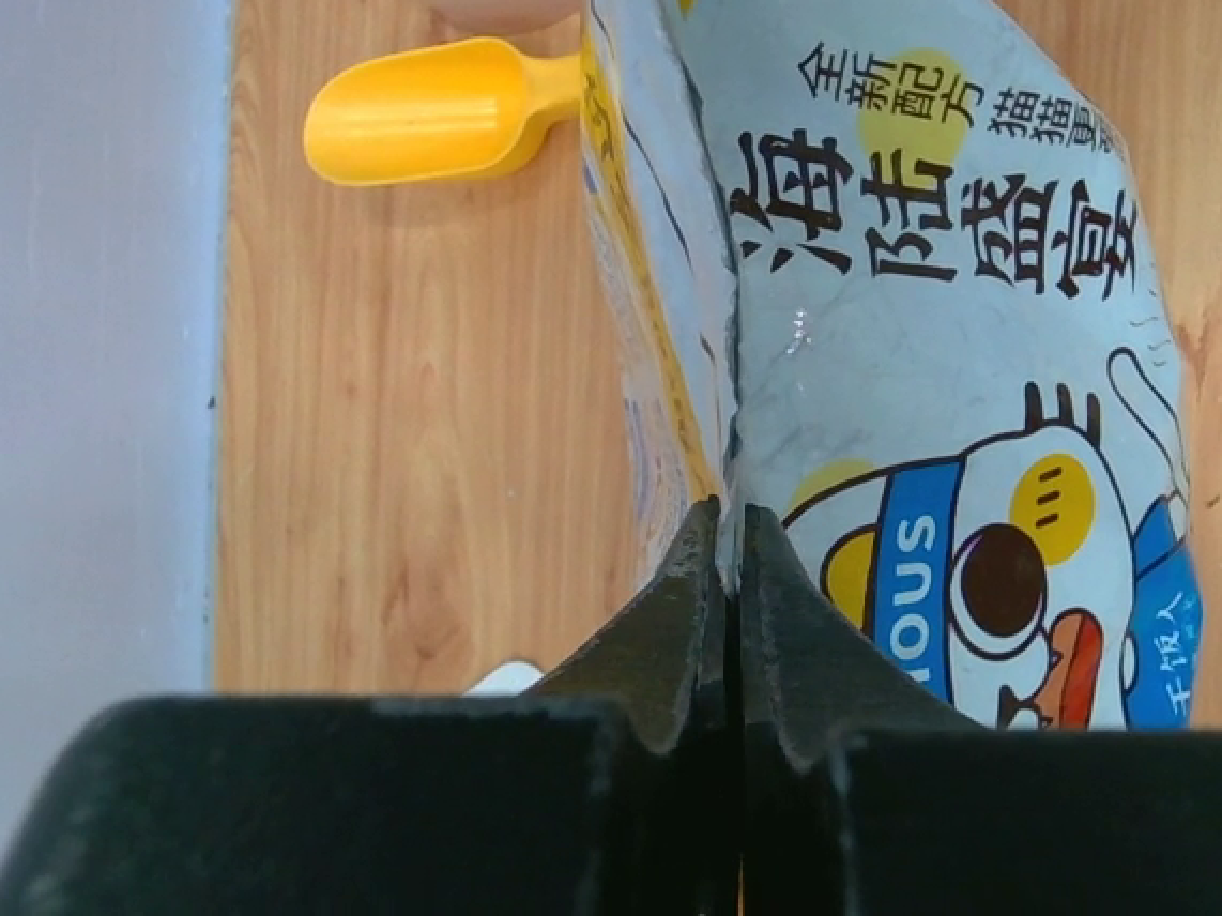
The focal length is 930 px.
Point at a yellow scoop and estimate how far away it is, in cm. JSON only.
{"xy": [441, 112], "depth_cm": 40.8}
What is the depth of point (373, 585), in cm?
48.8
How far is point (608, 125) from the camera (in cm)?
15.4
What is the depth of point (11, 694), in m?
0.459
